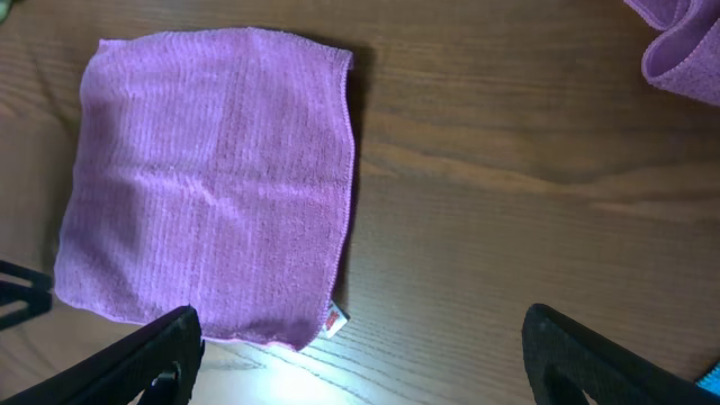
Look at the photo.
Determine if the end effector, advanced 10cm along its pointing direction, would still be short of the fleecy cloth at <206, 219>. Yes.
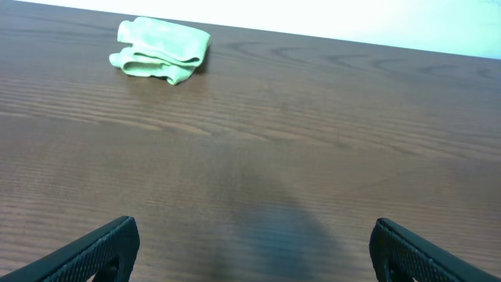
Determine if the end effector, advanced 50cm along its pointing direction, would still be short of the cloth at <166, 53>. No.
